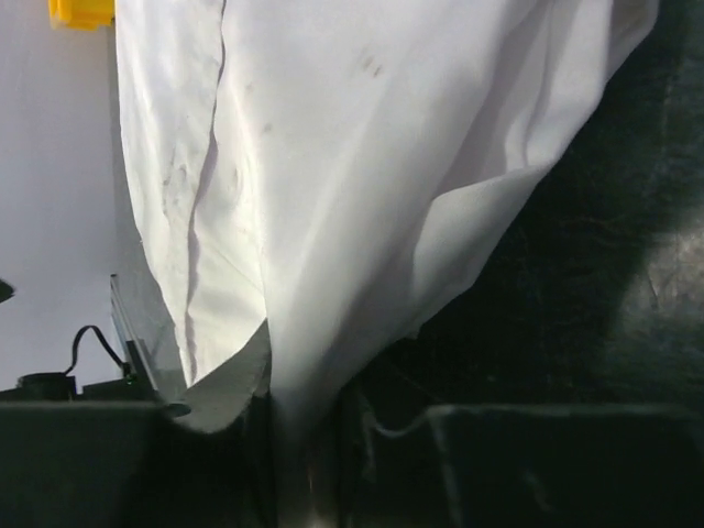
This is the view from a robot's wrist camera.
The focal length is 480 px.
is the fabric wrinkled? yes, it's got folds in it
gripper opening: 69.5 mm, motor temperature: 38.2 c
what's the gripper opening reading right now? 69.5 mm
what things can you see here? a white cloth held in a dark gripper, a dark surface, a bit of something yellow, and some black equipment with a cable.
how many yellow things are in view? just one
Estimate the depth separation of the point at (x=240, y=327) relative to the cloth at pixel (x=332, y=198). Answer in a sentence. The gap is 68 mm.
